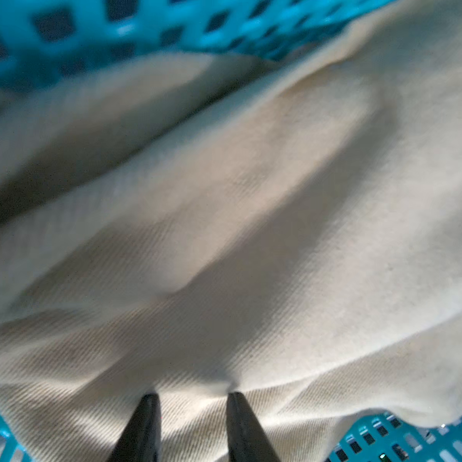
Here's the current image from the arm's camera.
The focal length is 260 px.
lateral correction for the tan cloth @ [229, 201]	Right
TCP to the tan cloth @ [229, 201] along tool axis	0.7 inches
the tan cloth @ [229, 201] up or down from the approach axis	Up
